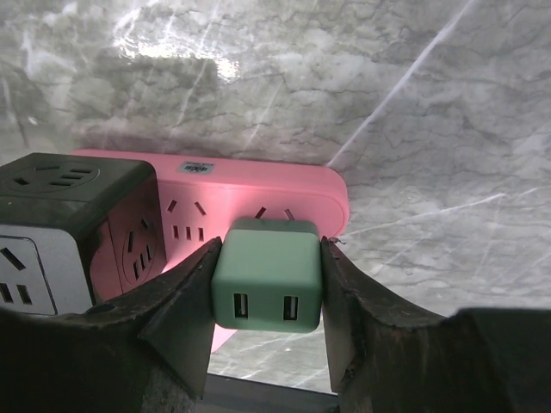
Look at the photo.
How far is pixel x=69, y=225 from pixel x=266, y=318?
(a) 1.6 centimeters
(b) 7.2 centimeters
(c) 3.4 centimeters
(b)
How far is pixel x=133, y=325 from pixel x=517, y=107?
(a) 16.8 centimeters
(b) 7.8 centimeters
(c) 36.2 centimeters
(a)
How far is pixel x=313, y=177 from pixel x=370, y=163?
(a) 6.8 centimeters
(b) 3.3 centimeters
(b)
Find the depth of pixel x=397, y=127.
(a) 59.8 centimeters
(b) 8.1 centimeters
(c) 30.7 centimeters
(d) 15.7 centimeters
(d)
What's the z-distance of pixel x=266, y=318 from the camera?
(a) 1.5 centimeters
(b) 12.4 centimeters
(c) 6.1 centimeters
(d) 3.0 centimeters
(b)
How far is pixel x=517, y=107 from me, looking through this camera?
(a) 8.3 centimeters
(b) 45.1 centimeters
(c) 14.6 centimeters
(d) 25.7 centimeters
(c)
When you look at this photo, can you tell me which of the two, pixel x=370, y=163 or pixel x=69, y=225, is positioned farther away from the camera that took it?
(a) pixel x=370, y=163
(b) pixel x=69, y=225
(a)
